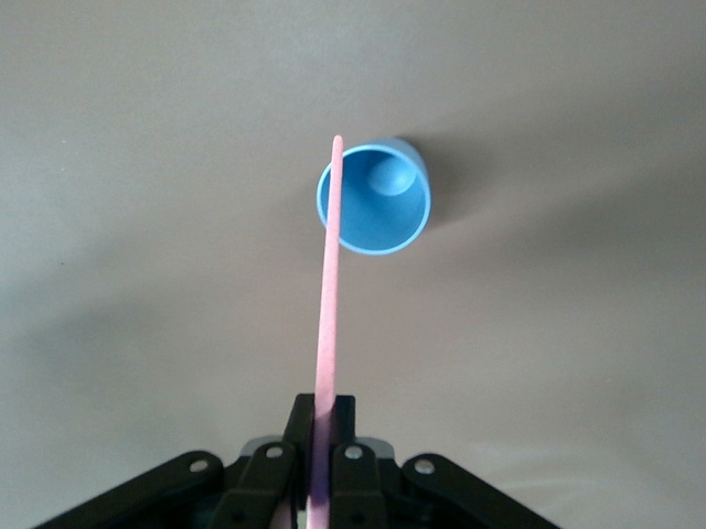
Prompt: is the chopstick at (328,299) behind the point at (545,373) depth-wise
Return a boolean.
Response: False

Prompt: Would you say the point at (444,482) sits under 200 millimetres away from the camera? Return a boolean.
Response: True

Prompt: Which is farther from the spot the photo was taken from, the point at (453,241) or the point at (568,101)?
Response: The point at (453,241)

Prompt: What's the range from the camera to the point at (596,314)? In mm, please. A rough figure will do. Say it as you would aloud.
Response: Four hundred eight millimetres

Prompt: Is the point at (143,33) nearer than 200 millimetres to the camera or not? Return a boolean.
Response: False

